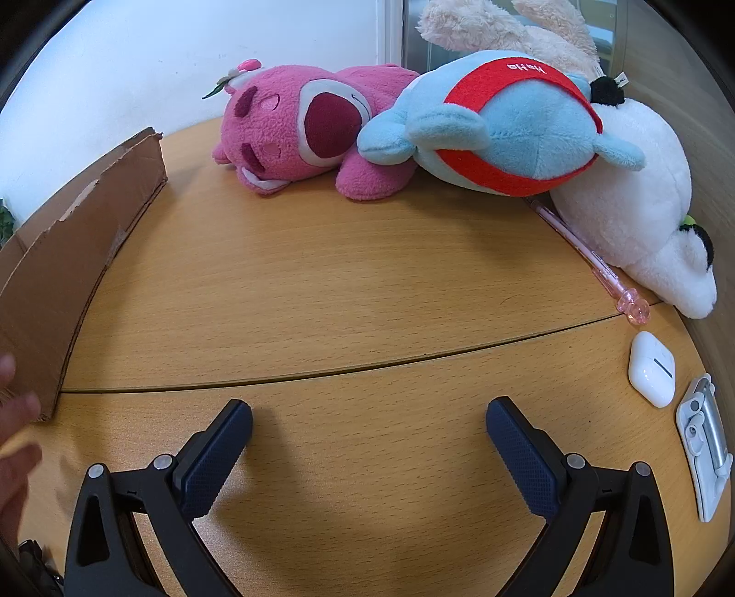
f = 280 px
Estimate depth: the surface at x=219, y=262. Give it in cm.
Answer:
about 16.4 cm
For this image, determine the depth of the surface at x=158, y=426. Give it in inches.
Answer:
about 4.0 in
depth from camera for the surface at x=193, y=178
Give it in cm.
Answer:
about 26.0 cm
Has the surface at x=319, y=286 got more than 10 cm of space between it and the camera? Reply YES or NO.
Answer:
YES
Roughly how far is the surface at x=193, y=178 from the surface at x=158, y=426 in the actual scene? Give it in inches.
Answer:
about 11.4 in
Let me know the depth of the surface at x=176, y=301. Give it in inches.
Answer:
about 5.7 in
